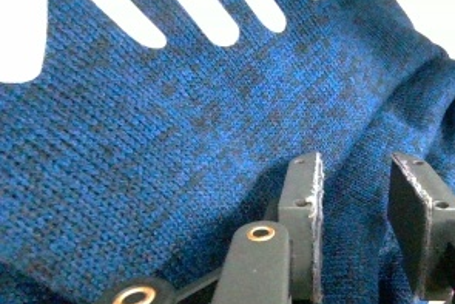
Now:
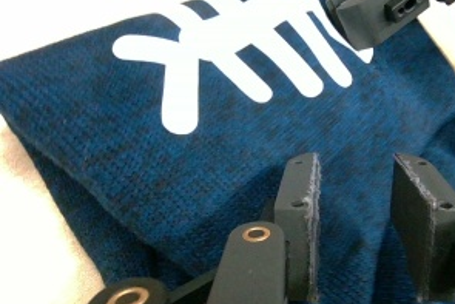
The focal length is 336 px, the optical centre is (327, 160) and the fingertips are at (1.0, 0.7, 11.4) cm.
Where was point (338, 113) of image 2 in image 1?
[261, 69]
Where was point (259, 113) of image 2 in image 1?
[148, 63]
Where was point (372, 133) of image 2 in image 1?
[305, 97]
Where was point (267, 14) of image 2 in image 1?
out of view
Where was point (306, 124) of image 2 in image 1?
[217, 81]
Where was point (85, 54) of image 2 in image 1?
out of view
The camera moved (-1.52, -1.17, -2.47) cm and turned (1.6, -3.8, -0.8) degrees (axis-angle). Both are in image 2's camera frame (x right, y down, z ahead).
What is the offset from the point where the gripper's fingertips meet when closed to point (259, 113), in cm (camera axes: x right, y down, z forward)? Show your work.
Match in image 1: (148, 63)
Lens distortion: small
Corrected for the turn = (148, 63) rotated by (-1.6, 3.8, 0.8) degrees = (178, 74)
Shift in x = 178 - 259 = -81 px
Pixels from centre = 178 - 327 = -149 px
Depth = (focal length · move right - pixels from centre · move ahead) / shift = (336 · (-1.52) - (-149) · (-2.47)) / (-81) = (-510.72 - 368.03) / (-81) = -878.75 / (-81) = 10.8 cm
Right of the camera = (x - centre x) · depth / focal length = (259 - 327) · 10.8 / 336 = -2.2 cm
Down from the camera = (y - centre y) · depth / focal length = (113 - 160) · 10.8 / 336 = -1.5 cm
Offset = (right, down, depth) - fingertips = (-2.2, -1.5, 10.8) - (1.0, 0.7, 11.4) = (-3.2, -2.2, -0.6) cm
Between the fingers? no
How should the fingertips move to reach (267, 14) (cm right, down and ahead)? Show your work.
Match in image 1: out of view, so can't triangulate
Depth by eye ≈ 13.8 cm
Right of the camera = (x - centre x) · depth / focal length = (267 - 327) · 13.8 / 336 = -2.5 cm
Down from the camera = (y - centre y) · depth / focal length = (14 - 160) · 13.8 / 336 = -6.0 cm
Offset = (right, down, depth) - fingertips = (-2.5, -6.0, 13.8) - (1.0, 0.7, 11.4) = (-3.5, -6.7, 2.4) cm
Between the fingers? no
